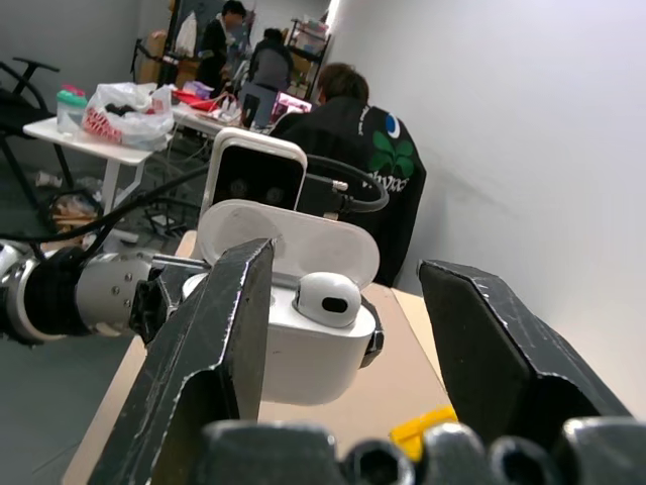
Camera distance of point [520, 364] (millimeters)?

62

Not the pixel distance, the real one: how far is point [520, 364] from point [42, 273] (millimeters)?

306

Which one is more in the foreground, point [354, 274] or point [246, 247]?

point [246, 247]

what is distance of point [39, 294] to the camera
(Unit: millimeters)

270

